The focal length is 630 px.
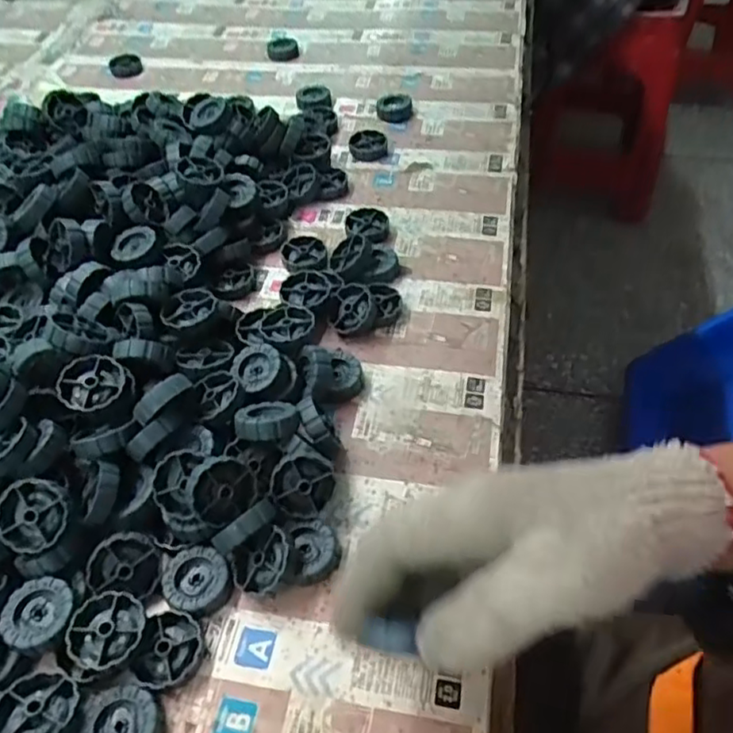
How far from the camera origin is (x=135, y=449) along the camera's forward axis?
1.256ft

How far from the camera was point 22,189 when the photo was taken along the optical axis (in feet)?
1.804

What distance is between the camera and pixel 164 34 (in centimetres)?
82.5

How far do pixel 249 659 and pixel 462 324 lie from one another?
28.1 cm

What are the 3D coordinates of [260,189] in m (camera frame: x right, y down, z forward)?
(-0.096, -0.160, 0.575)

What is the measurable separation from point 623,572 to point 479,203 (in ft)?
1.326

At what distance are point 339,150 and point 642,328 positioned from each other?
1.042 metres

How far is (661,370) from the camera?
1.108 m

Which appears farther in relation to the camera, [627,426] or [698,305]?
[698,305]

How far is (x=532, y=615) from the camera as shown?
0.799ft

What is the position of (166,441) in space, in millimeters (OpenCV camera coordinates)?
(-122, 46, 385)

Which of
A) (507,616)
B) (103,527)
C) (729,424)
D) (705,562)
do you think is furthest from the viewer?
(729,424)

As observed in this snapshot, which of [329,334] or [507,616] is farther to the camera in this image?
[329,334]

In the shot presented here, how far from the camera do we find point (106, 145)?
1.871 feet

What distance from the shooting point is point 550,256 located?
1.360 m

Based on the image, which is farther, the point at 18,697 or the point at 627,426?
the point at 627,426

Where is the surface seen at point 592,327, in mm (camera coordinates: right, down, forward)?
(511, -89, 1426)

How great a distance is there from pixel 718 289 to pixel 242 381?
4.471 feet

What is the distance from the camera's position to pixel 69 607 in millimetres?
342

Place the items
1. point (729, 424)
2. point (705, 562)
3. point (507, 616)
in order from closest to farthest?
1. point (507, 616)
2. point (705, 562)
3. point (729, 424)

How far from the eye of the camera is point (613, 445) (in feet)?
3.835

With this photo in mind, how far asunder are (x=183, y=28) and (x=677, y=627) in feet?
2.828

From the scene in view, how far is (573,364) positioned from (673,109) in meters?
0.659
